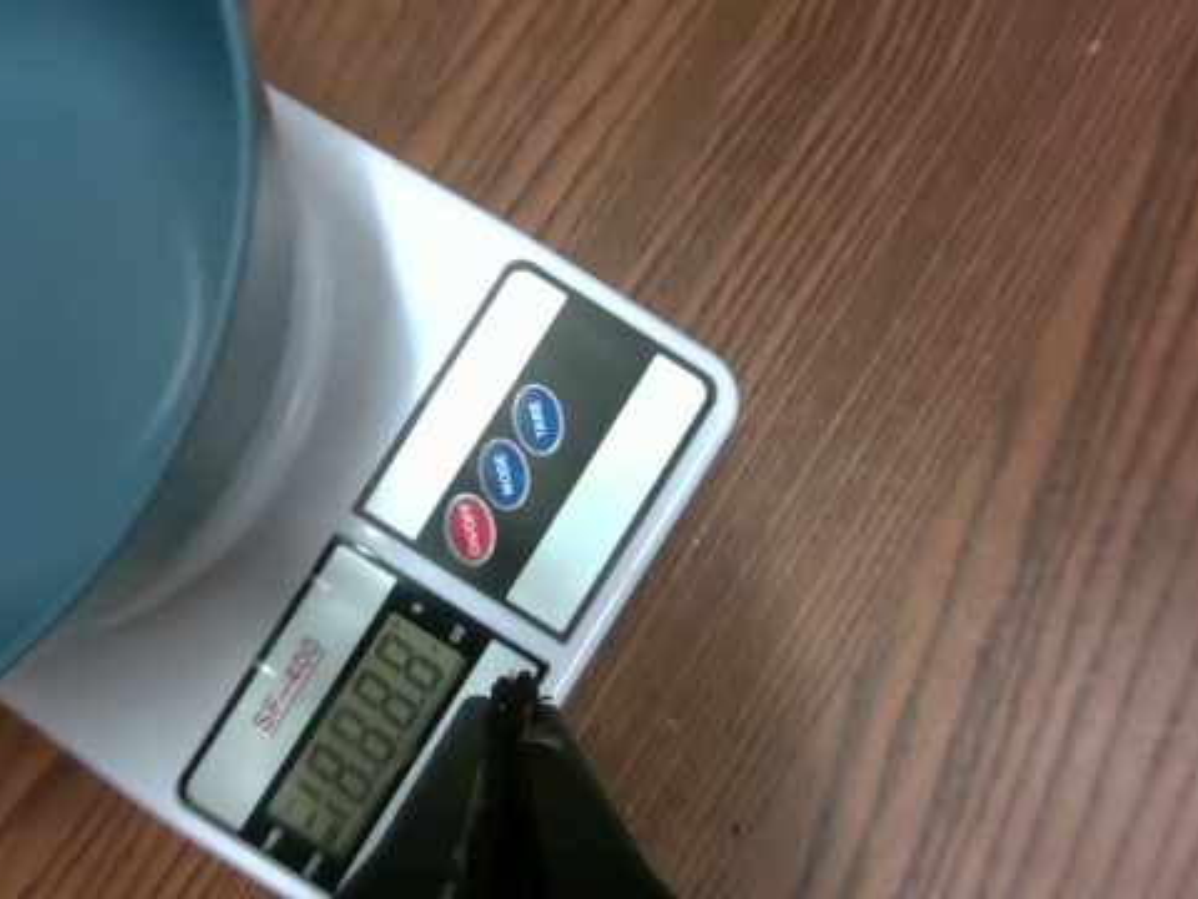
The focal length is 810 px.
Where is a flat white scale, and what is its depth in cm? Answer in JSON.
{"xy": [592, 488], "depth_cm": 18.1}
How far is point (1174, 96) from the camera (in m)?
0.197
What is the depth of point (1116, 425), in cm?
19.0
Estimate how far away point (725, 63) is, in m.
0.206
